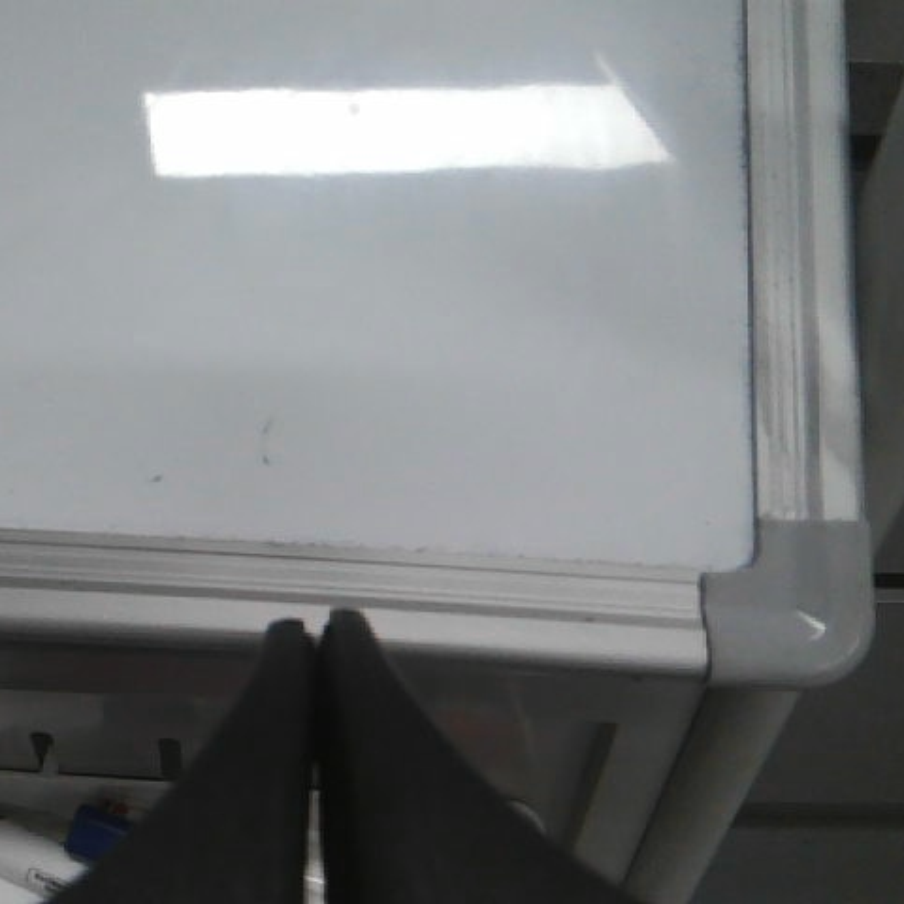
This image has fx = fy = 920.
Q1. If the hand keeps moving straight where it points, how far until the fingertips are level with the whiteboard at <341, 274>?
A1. 8.4 centimeters.

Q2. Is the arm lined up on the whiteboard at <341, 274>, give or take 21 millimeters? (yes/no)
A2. No.

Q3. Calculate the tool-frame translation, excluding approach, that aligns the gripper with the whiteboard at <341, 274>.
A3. 0.5 centimeters right; 3.6 centimeters up.

